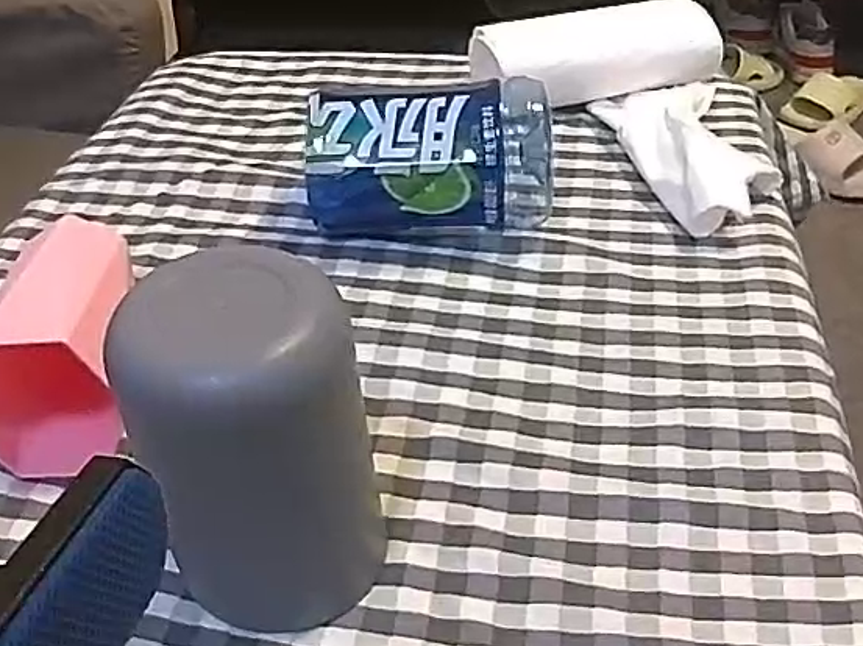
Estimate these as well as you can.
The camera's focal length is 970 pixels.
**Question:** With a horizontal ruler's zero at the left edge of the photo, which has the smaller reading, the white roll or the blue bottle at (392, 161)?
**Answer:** The blue bottle

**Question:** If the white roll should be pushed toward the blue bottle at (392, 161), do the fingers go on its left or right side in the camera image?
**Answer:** Right

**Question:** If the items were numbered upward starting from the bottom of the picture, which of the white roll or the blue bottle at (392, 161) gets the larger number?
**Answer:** The white roll

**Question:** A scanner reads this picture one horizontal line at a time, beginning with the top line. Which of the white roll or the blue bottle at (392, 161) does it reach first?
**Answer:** The white roll

